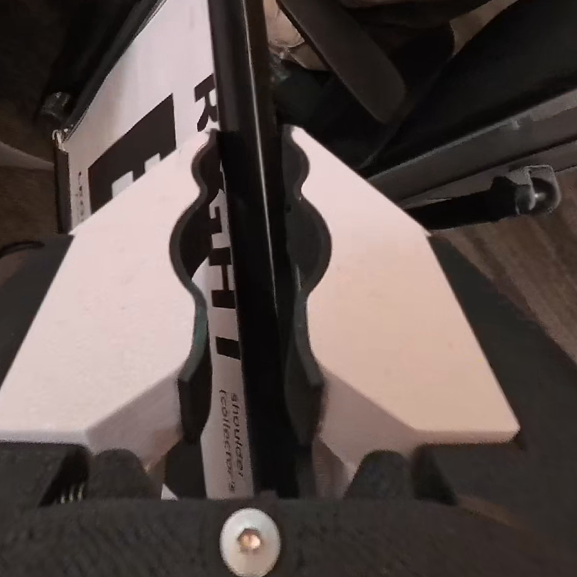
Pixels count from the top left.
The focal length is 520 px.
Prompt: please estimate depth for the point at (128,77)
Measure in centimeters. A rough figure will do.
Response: 20 cm

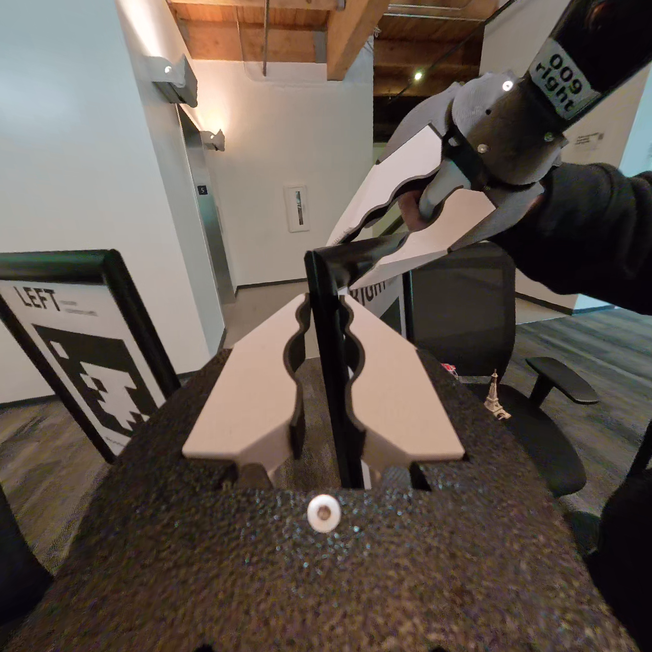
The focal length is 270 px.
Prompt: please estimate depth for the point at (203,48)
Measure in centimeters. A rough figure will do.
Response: 362 cm

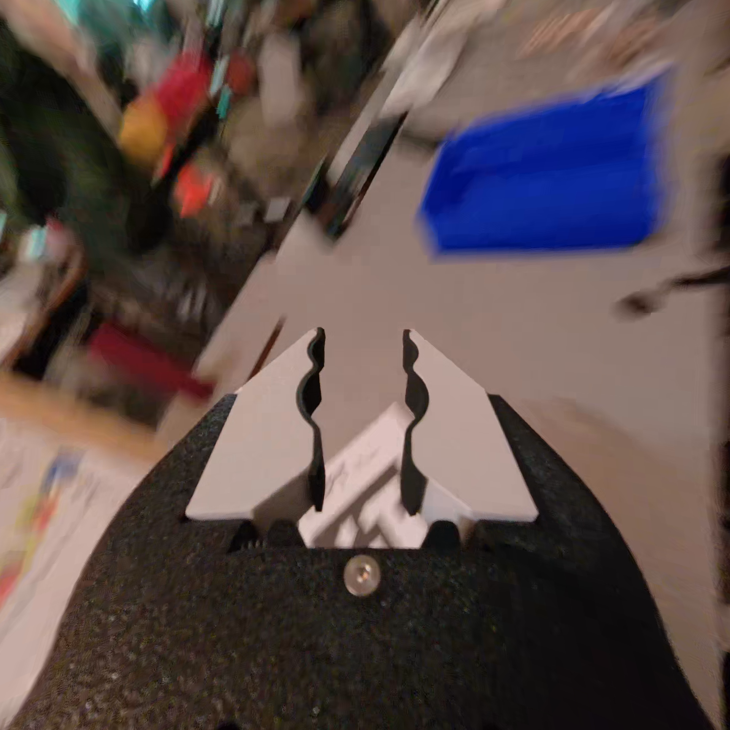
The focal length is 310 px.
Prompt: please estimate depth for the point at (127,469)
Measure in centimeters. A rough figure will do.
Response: 37 cm

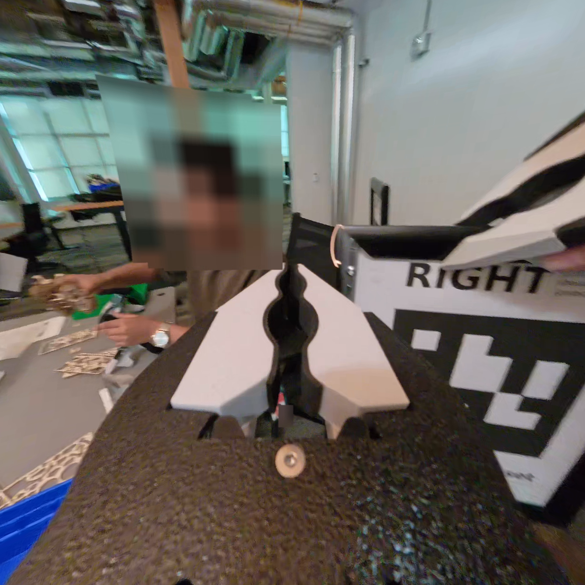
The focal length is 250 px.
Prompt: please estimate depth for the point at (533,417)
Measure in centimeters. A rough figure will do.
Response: 22 cm

